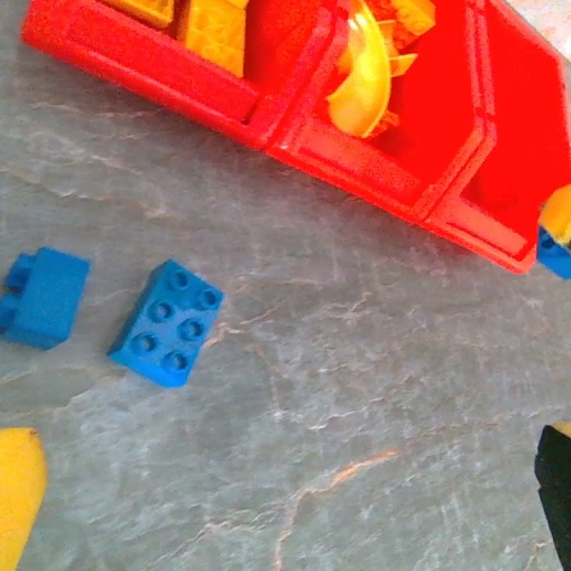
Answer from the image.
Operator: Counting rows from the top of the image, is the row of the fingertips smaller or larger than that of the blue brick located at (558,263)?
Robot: Larger.
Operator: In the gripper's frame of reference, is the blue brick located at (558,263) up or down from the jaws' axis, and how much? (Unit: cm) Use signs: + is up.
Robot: -3.7
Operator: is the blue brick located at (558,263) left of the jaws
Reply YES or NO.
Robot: NO.
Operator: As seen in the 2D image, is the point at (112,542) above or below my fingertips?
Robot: Below.
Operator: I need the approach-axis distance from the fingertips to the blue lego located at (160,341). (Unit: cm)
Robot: 10.8
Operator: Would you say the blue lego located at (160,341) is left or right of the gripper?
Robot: left
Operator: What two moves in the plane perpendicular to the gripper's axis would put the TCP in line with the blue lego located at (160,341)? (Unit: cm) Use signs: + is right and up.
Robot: (-5.4, -5.0)
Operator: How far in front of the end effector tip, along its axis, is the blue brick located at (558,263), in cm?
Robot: 16.1
